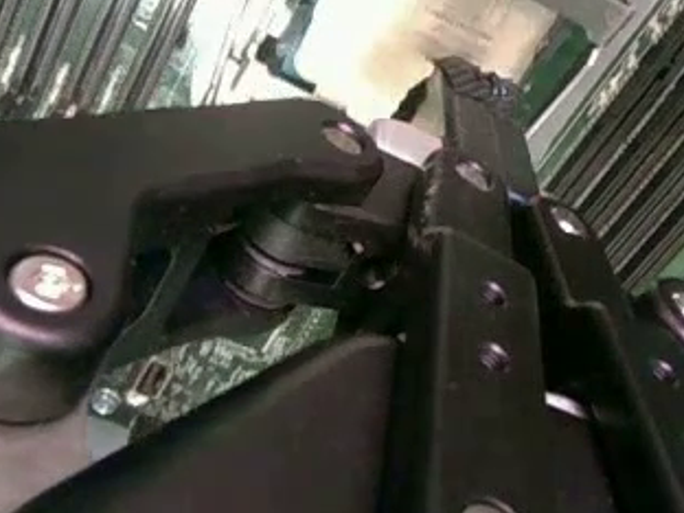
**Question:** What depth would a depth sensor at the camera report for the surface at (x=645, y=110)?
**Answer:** about 184 millimetres

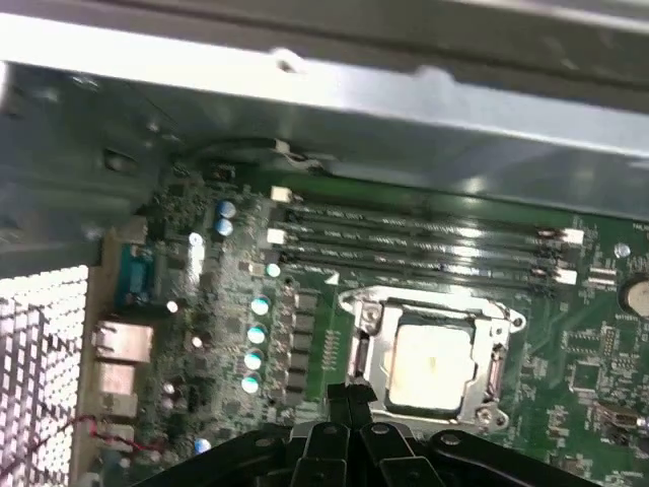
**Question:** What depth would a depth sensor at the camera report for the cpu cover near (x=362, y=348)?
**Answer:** about 211 millimetres

